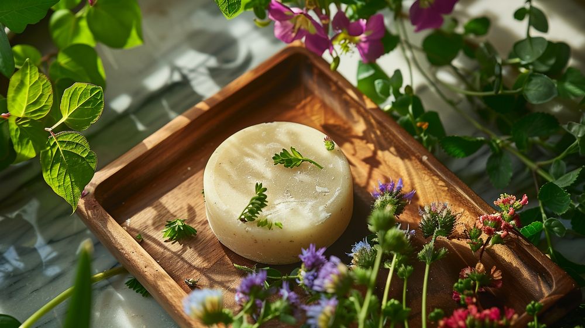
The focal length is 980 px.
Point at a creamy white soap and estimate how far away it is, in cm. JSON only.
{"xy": [286, 192], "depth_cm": 49.5}
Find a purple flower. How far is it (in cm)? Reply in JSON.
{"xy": [360, 35], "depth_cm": 54.5}
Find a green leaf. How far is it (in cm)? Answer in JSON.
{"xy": [68, 165], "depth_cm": 47.8}
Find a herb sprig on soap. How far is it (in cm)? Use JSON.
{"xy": [292, 159], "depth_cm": 49.9}
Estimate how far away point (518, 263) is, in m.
0.485
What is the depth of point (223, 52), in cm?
62.3
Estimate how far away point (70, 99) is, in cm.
47.9
